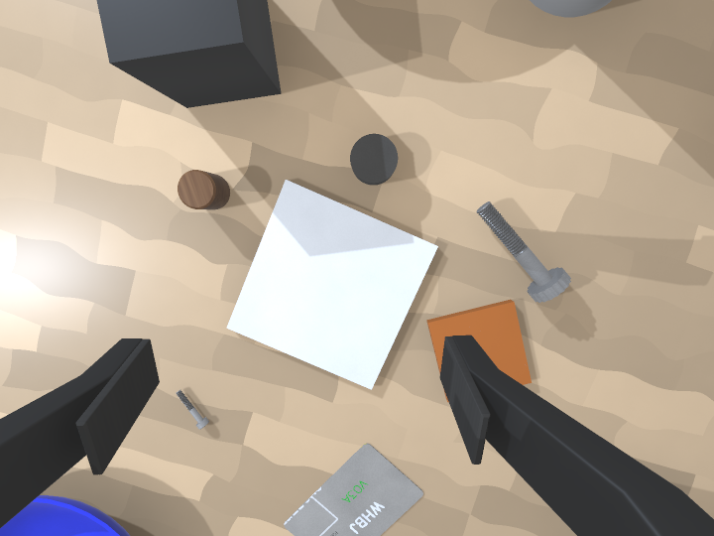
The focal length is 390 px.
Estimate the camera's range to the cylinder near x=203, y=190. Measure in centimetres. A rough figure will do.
22

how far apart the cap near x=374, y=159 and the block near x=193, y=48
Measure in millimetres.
101

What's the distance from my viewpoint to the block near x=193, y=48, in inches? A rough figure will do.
6

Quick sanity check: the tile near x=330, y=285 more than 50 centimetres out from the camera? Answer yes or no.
no

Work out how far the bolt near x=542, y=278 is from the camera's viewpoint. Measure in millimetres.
228

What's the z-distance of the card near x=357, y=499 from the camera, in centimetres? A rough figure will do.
27

